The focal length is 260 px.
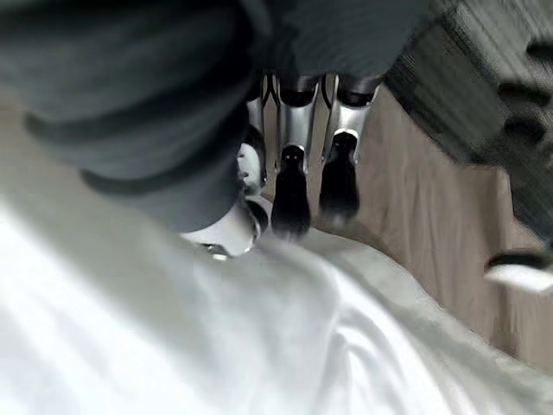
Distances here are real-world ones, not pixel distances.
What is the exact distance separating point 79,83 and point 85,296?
0.144 meters

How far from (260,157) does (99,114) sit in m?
0.078

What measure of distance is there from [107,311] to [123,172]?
0.123 metres

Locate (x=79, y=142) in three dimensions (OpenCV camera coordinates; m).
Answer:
(-0.039, -0.016, 0.054)

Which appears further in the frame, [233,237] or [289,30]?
[233,237]

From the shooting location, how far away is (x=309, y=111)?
12.6 centimetres

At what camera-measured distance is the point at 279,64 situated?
7.0 centimetres

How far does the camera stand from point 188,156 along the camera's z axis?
2.49 inches

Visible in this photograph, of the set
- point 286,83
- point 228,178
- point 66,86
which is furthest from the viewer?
point 286,83

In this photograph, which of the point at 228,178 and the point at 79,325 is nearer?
the point at 228,178

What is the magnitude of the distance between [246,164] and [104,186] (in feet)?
0.203

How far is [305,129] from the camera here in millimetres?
130

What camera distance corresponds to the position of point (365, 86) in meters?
0.096

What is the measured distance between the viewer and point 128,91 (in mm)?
48

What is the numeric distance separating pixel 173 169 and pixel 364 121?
9.1 centimetres

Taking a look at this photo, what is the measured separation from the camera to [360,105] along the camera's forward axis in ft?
0.357

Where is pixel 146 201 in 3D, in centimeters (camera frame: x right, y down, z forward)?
(-3.3, -0.5, 7.1)

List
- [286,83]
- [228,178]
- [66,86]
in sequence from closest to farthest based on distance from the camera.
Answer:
1. [66,86]
2. [228,178]
3. [286,83]

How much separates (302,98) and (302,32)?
59 mm

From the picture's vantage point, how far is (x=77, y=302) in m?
0.148

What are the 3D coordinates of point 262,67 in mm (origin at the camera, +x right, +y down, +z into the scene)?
(-2, -40, 70)

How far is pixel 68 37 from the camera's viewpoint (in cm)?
3.9

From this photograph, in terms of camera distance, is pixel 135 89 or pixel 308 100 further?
pixel 308 100
